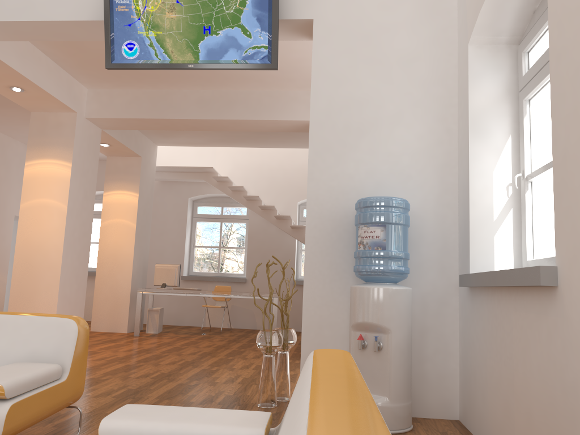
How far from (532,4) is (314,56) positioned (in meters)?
1.56

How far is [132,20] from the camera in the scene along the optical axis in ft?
13.0

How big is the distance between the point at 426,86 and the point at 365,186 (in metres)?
0.91

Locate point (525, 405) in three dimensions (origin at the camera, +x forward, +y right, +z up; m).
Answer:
(2.31, 1.09, -0.87)

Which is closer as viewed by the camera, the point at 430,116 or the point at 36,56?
the point at 430,116

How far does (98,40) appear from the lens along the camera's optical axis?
451 centimetres

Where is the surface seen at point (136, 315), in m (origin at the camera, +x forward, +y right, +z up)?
(7.92, -2.42, -1.54)

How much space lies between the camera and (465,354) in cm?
339

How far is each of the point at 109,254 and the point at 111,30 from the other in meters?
5.26

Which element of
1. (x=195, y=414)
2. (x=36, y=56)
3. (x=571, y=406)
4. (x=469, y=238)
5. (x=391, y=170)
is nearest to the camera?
(x=195, y=414)

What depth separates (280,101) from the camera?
6.50 metres

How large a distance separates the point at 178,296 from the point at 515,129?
811 centimetres

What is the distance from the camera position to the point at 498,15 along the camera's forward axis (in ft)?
10.8

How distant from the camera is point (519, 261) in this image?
10.9 feet

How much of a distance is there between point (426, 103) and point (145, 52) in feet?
7.36

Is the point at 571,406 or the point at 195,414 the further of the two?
the point at 571,406

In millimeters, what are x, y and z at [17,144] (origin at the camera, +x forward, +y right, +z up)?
(9499, -5147, 1376)

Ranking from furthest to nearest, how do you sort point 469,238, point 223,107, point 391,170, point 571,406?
point 223,107
point 391,170
point 469,238
point 571,406

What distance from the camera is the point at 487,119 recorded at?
3468mm

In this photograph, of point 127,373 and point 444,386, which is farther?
point 127,373

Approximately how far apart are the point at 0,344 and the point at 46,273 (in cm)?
388

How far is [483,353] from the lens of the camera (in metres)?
2.97

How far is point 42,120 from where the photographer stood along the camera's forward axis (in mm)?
6534
